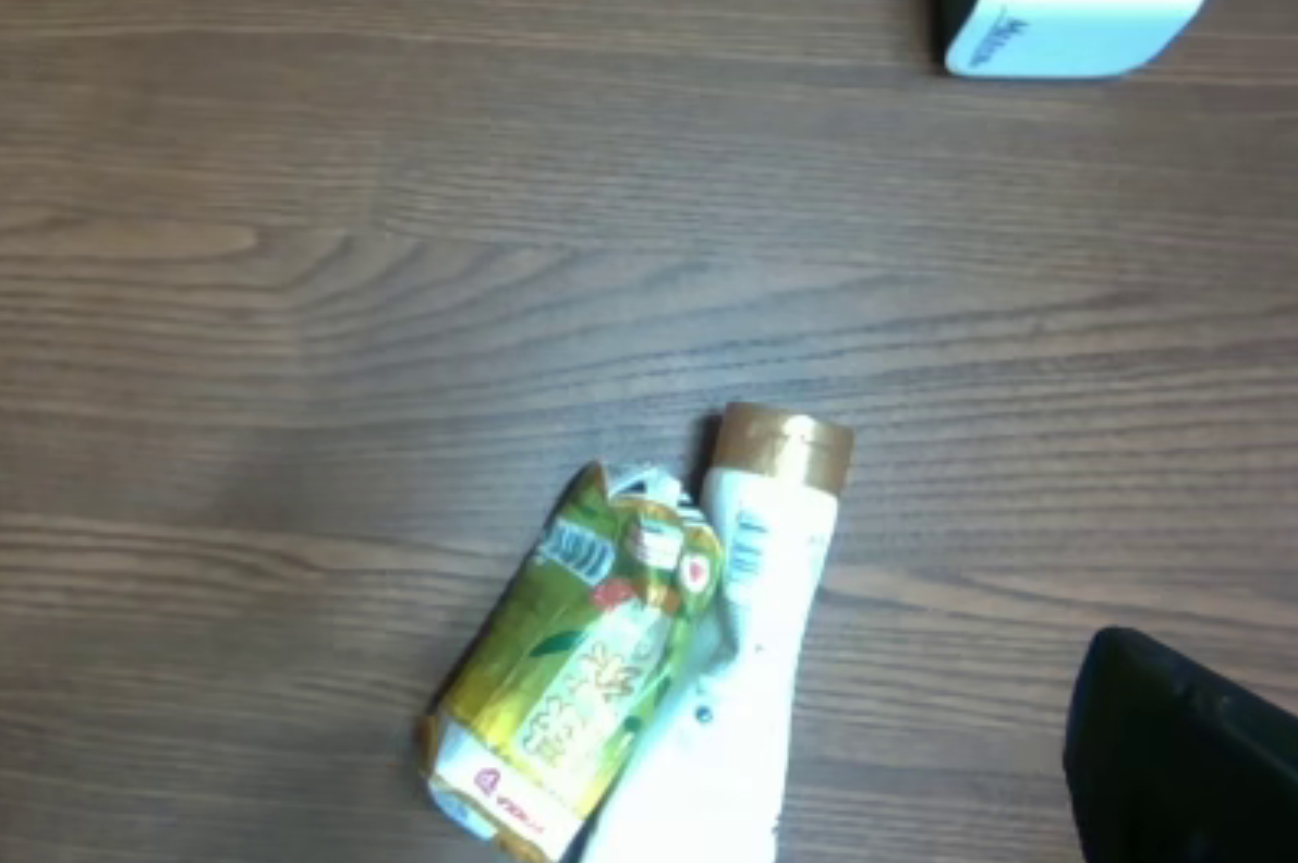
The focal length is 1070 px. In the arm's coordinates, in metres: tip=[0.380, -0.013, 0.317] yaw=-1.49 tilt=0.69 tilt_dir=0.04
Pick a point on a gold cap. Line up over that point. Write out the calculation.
Gold cap: at (776, 442)
Going straight down, the gripper lands at: (465, 596)
Error right in the picture ≈ 0.110 m
Error up in the picture ≈ 0.055 m
Picture right, in the arm's axes = (cos(yaw), sin(yaw)) = (cos(-1.49), sin(-1.49)) = (0.081, -0.997)
Picture up, in the arm's axes = (-sin(yaw), cos(yaw)) = (0.997, 0.081)
Move = error right × picture right + error up × picture up = 0.110 × (0.081, -0.997) + 0.055 × (0.997, 0.081) = (0.064, -0.105) m
Goal = tip + move = (0.380, -0.013) + (0.064, -0.105) = (0.444, -0.118) m
Distance to move = √(0.064² + (-0.105)²) = 0.123 m
Lined up before moving (within 0.02 m)? 0.123 ≥ 0.02, so no
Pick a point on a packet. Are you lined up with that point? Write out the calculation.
Packet: at (544, 707)
Going straight down, the gripper lands at: (465, 596)
Error right in the picture ≈ 0.027 m
Error up in the picture ≈ -0.035 m
Picture right, in the arm's axes = (cos(yaw), sin(yaw)) = (cos(-1.49), sin(-1.49)) = (0.081, -0.997)
Picture up, in the arm's axes = (-sin(yaw), cos(yaw)) = (0.997, 0.081)
Move = error right × picture right + error up × picture up = 0.027 × (0.081, -0.997) + (-0.035) × (0.997, 0.081) = (-0.033, -0.030) m
Goal = tip + move = (0.380, -0.013) + (-0.033, -0.030) = (0.347, -0.043) m
Distance to move = √((-0.033)² + (-0.030)²) = 0.045 m
Lined up (within 0.02 m)? 0.045 ≥ 0.02, so no
